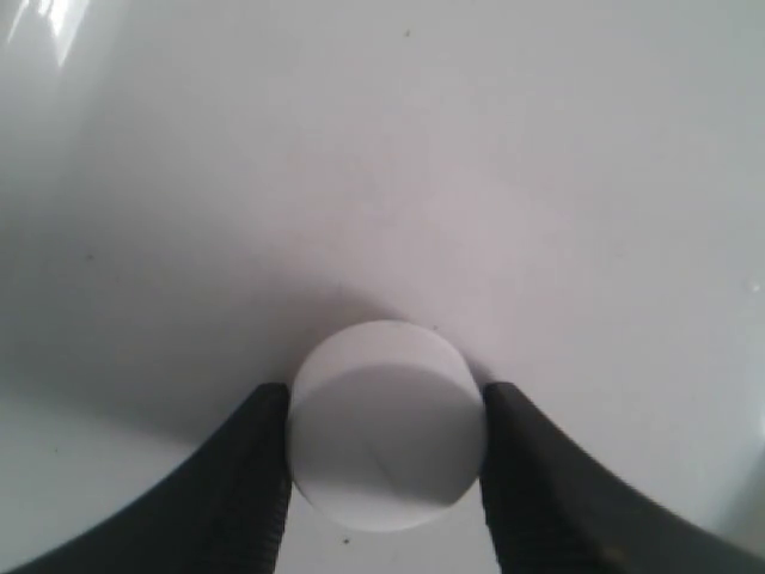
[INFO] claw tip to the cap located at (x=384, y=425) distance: 2 centimeters.
